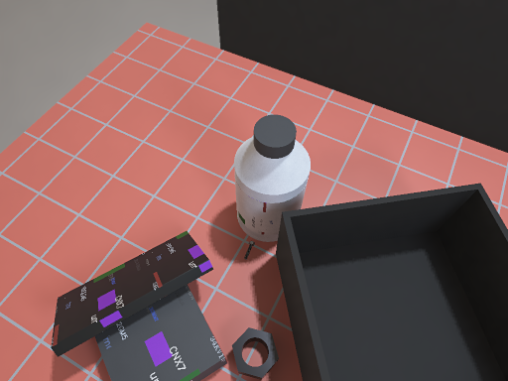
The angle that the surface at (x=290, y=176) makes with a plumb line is 35°.
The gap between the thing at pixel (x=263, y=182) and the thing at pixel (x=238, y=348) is 3.2 in.
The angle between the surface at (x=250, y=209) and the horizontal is 90°.
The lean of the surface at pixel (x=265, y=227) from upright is 0°.
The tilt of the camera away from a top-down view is 32°.
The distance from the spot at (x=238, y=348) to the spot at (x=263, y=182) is 5.1 in.
